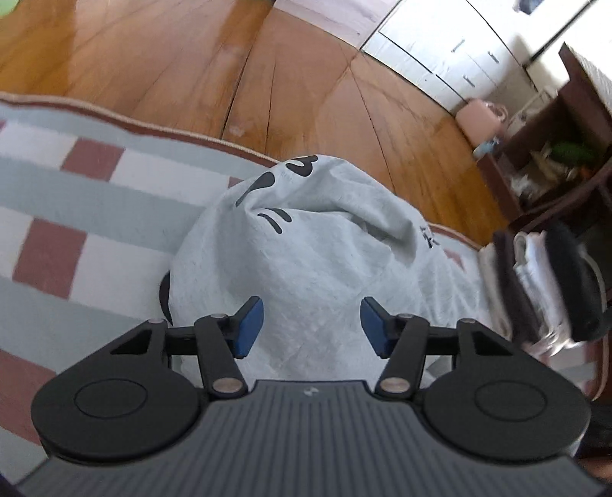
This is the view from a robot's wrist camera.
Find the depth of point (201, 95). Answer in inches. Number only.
15.9

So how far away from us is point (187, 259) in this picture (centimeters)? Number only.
21.9

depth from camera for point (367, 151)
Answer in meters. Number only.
0.569

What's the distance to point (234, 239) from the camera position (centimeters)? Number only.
22.2

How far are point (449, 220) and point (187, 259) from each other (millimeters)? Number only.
599

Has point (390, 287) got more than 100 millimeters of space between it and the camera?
yes

